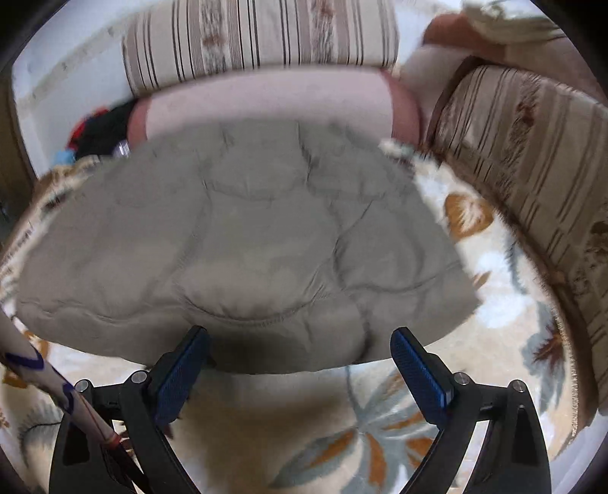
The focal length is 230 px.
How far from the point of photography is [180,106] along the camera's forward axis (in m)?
0.423

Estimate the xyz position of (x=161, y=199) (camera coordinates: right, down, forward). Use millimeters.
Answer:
(-104, -47, 148)

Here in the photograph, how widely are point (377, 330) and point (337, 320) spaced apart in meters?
0.028

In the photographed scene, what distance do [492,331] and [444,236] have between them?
0.131m

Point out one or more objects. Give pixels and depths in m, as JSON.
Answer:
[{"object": "folded grey quilted garment", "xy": [247, 243], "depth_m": 0.138}, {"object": "leaf-print blanket", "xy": [380, 437], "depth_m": 0.133}]

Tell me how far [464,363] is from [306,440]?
153mm

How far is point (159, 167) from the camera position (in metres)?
0.174

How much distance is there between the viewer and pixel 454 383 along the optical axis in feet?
0.198

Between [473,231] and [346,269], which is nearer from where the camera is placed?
[346,269]

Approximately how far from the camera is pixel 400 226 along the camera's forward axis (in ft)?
0.552

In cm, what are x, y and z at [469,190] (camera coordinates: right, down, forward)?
(33.7, -14.4, 36.4)

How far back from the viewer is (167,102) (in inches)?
16.49

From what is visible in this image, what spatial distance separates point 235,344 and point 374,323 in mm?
83

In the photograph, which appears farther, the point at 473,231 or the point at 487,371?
the point at 473,231

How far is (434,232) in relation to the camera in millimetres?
158

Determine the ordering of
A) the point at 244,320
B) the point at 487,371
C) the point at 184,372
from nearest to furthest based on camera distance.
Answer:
the point at 184,372 < the point at 244,320 < the point at 487,371

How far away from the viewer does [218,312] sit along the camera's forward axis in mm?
121

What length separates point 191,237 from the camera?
0.437 ft
